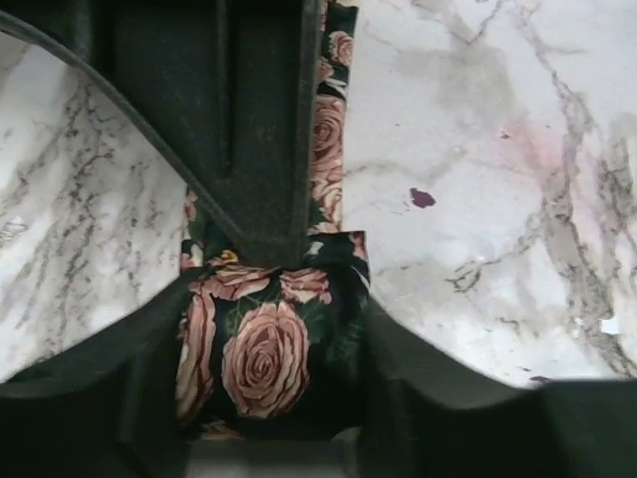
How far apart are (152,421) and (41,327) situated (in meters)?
0.08

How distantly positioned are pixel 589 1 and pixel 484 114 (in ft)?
0.34

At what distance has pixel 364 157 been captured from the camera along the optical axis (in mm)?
185

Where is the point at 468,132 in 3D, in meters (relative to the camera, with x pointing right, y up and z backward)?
(0.060, 0.043, -0.196)

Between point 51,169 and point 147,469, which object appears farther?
point 51,169

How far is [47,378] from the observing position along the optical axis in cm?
6.9

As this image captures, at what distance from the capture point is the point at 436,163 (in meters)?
0.19

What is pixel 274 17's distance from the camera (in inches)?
5.01

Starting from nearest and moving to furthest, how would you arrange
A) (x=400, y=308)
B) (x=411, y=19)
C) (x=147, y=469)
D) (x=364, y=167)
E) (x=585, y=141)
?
1. (x=147, y=469)
2. (x=400, y=308)
3. (x=364, y=167)
4. (x=585, y=141)
5. (x=411, y=19)

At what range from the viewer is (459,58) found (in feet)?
0.70

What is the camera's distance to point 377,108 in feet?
0.64

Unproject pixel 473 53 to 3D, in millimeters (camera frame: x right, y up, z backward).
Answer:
(69, 83, -218)

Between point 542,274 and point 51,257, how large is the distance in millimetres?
166

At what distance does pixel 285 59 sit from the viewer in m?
0.13

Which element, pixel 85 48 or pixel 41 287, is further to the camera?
pixel 41 287

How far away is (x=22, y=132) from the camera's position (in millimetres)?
170

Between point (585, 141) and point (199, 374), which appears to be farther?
point (585, 141)

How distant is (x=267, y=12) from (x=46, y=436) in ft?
0.36

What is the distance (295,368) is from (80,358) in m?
0.04

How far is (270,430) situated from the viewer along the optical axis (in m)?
0.11

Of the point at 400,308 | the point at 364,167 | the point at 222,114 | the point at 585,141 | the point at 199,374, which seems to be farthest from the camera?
the point at 585,141

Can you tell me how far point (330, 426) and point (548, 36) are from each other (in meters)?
0.21

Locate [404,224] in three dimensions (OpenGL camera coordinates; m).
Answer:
(0.030, 0.005, -0.174)
